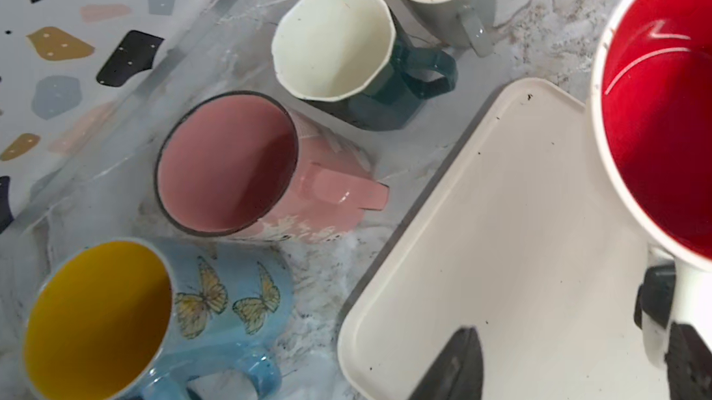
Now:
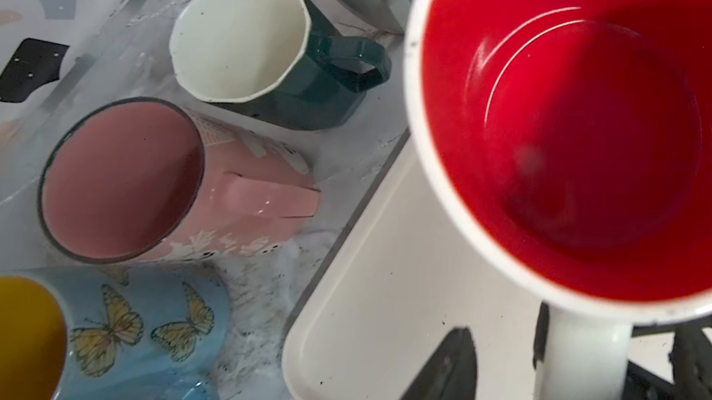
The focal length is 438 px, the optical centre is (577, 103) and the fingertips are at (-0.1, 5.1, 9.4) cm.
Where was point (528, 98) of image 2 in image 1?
[630, 110]
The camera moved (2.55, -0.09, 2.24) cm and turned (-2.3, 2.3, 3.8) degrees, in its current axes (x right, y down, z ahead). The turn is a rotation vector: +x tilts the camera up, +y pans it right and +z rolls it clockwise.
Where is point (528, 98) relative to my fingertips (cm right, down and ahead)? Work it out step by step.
Match in image 1: (630, 110)
Lens distortion: small
Corrected for the turn = (630, 110) rotated by (2.3, -2.3, -3.8) degrees = (612, 89)
Shift in x = 612 - 528 = 84 px
Pixels from centre = 612 - 577 = 35 px
Depth = (focal length * move right - pixels from centre * move ahead) / shift = (438 * 2.55 - 35 * 2.24) / 84 = (1116.9 - 78.4) / 84 = 1038.5 / 84 = 12.4 cm
Right of the camera = (x - centre x) * depth / focal length = (528 - 577) * 12.4 / 438 = -1.4 cm
Down from the camera = (y - centre y) * depth / focal length = (98 - 103) * 12.4 / 438 = -0.1 cm
From the fingertips = (right, down, depth) - fingertips = (-1.4, -0.1, 12.4) - (-0.1, 5.1, 9.4) = (-1.3, -5.2, 3.0) cm
Is that point where the fingertips would close? no
